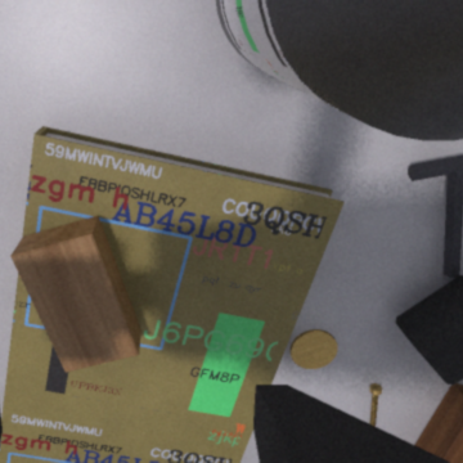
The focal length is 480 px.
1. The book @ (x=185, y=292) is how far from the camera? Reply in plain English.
It's 19.7 centimeters away.
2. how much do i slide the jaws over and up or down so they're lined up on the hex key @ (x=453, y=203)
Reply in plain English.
Adjust 12.5 centimeters to the right and 3.0 centimeters up.
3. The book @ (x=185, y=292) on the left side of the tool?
nope
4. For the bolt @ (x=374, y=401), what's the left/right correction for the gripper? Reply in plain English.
About 11.3 centimeters to the right.
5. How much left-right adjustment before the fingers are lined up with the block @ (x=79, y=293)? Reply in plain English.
Something like 2.2 centimeters to the left.
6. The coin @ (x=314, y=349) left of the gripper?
nope
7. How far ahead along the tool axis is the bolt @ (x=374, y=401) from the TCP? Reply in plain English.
The bolt @ (x=374, y=401) is 9.4 centimeters ahead.
